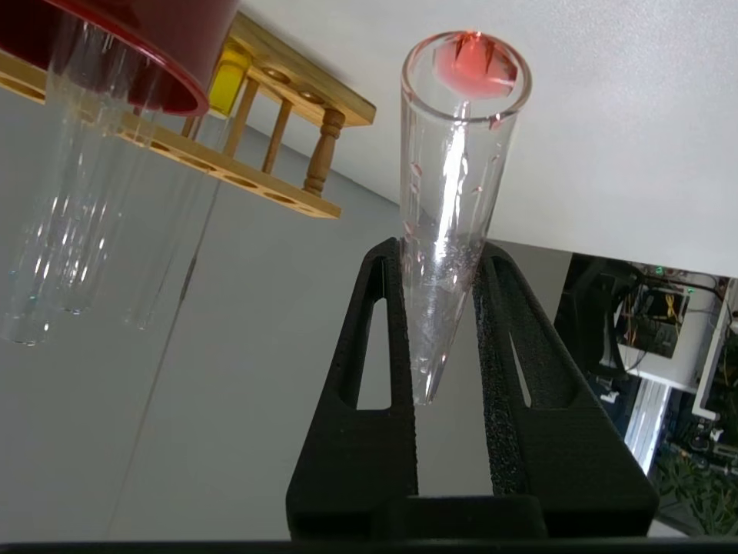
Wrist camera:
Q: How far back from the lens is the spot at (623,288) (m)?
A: 2.79 meters
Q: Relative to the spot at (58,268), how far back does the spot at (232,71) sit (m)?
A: 0.12 meters
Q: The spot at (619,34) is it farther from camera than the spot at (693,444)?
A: no
